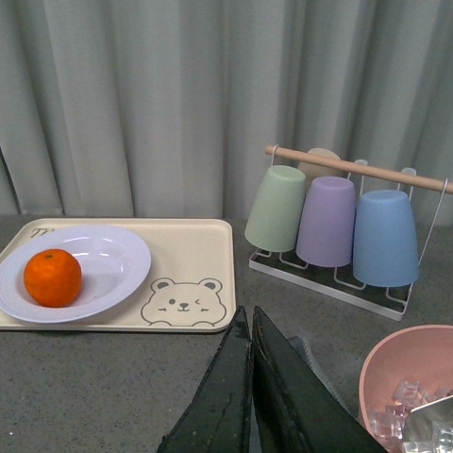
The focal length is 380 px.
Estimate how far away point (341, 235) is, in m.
0.49
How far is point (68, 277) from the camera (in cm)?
50.4
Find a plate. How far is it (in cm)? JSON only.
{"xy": [111, 254], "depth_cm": 63.4}
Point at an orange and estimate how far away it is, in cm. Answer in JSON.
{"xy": [53, 271], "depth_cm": 49.2}
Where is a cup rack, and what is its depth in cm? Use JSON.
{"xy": [336, 282], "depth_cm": 56.0}
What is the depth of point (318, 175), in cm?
53.9
